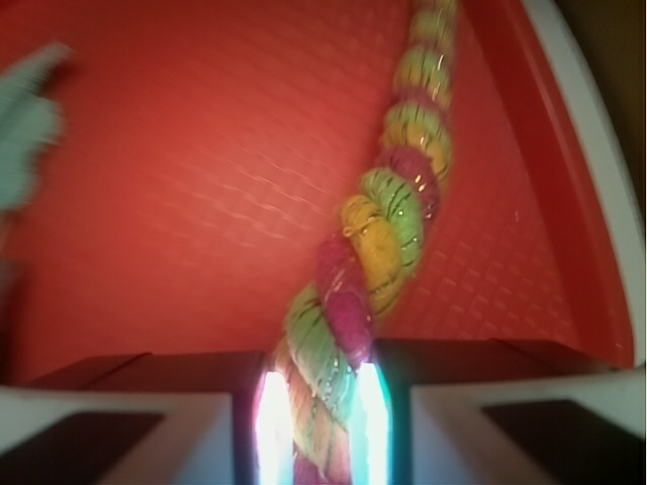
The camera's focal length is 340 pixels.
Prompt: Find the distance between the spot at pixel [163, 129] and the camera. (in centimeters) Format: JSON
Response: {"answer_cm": 13.4}

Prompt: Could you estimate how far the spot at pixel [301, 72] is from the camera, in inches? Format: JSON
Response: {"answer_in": 5.5}

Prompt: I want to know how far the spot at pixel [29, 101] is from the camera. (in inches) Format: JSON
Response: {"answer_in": 5.0}

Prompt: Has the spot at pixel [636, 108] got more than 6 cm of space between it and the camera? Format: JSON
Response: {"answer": true}

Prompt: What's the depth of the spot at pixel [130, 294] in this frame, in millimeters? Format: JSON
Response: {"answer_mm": 130}

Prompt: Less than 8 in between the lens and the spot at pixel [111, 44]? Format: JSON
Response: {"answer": true}

